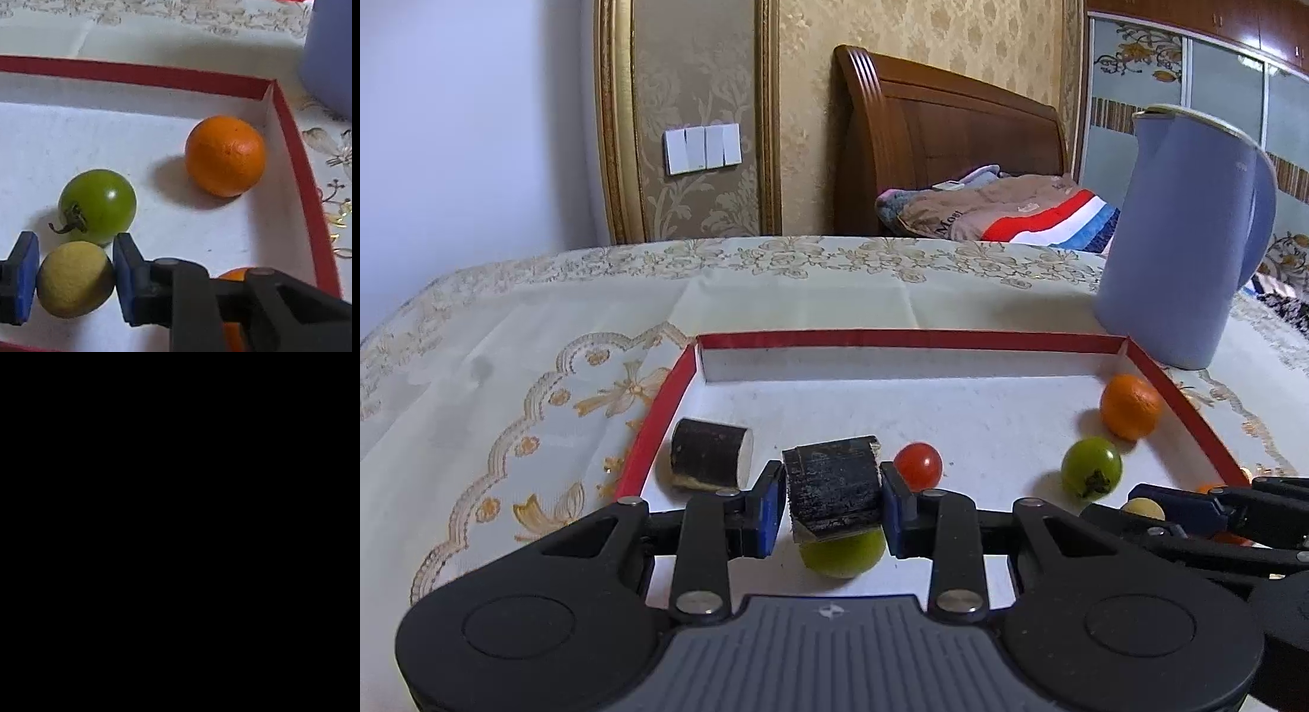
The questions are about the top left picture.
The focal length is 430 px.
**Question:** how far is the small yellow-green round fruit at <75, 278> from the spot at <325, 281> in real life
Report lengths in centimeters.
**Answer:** 10.1 cm

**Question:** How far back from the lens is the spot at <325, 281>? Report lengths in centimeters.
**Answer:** 16.6 cm

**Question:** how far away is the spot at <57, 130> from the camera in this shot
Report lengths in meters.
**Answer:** 0.266 m

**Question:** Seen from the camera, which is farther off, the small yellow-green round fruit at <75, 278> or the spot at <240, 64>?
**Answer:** the spot at <240, 64>

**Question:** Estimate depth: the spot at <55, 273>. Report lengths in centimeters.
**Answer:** 12.2 cm

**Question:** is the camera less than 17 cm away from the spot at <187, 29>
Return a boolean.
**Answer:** false

